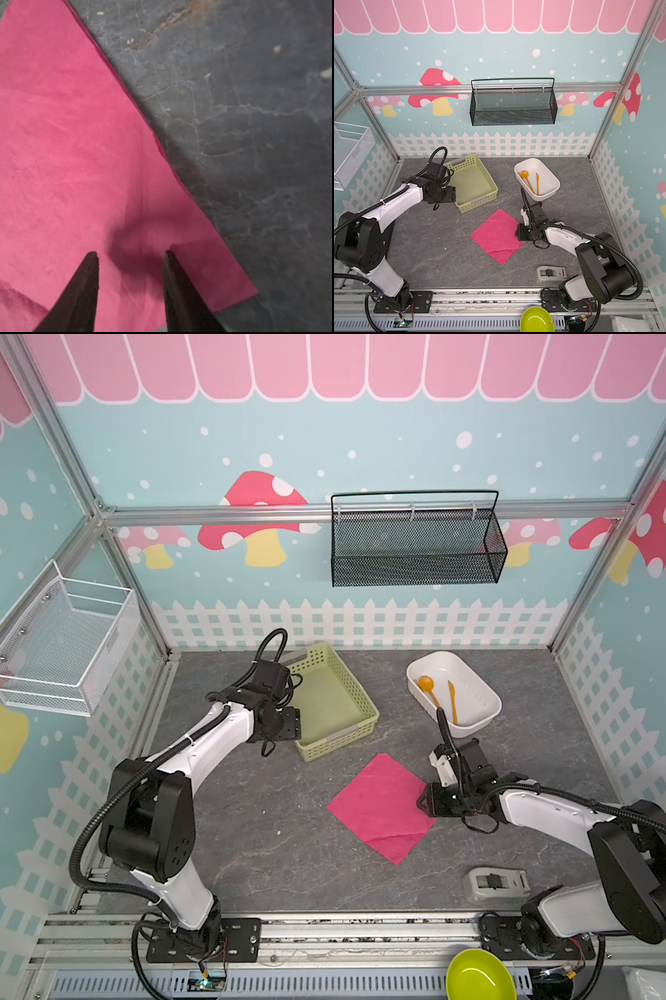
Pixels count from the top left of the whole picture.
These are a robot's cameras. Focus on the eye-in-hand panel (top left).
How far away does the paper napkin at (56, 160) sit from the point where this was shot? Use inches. 4.1 inches.
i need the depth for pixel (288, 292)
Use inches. 3.7 inches.
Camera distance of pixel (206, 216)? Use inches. 3.8 inches.
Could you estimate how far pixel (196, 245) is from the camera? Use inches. 3.8 inches.
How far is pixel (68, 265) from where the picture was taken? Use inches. 4.4 inches.
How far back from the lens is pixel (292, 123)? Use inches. 3.3 inches.
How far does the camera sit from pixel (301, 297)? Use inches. 3.6 inches.
